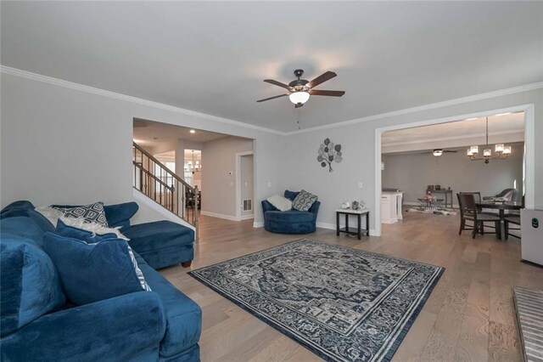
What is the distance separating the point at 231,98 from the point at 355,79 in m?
2.04

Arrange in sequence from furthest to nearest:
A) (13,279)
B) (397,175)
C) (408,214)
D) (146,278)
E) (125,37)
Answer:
(397,175)
(408,214)
(125,37)
(146,278)
(13,279)

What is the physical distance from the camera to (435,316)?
2191 millimetres

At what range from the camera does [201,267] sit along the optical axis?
135 inches

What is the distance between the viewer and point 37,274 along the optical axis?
1078 millimetres

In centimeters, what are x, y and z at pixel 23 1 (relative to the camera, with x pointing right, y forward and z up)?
(-201, 191, 145)

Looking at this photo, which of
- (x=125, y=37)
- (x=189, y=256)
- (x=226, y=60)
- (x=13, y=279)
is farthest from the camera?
(x=189, y=256)

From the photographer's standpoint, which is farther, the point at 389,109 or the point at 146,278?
the point at 389,109

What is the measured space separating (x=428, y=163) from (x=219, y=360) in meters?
12.5

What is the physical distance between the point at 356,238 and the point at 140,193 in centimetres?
436

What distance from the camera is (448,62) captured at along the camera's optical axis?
2904mm

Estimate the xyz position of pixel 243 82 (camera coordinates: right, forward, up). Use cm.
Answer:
(-41, 343, 144)

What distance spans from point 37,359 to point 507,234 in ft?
24.0

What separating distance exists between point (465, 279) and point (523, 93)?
10.2 ft

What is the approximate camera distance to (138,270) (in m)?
1.47

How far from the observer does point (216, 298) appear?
255cm

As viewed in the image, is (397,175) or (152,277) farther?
(397,175)

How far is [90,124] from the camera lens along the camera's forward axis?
363cm

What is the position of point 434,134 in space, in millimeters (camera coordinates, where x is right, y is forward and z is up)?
(5133, 7426, 1453)

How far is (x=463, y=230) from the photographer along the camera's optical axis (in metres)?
5.77

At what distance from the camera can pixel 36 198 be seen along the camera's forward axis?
323 centimetres

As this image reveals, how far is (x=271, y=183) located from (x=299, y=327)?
4859mm

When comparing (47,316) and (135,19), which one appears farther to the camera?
(135,19)
